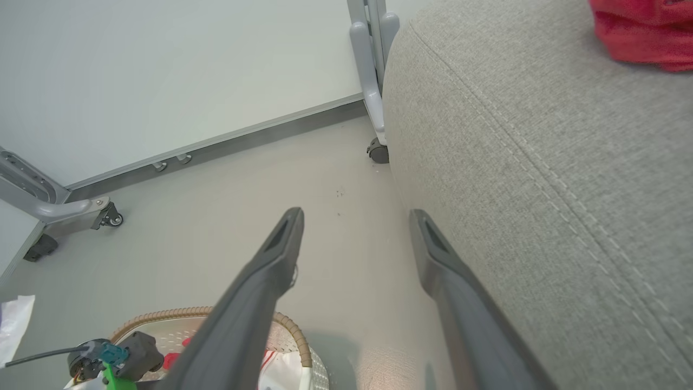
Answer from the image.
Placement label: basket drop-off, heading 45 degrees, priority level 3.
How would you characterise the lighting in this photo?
Bright and fairly even.

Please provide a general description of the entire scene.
Two dark gripper fingers extend over a smooth grey floor, with a grey upholstered piece of furniture to the right and a red fabric item resting on it. A large white panel on a wheeled grey frame stands in the background. At the lower left is a woven-rimmed basket holding assorted items, with a dark cable and a few small coloured parts nearby.

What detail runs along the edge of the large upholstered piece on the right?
A seam with visible stitching runs along its edge.

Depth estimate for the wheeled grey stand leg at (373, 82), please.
65.9 centimeters

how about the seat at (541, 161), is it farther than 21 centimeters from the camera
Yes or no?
no

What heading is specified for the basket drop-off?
45 degrees.

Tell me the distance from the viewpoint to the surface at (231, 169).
76.9 centimeters

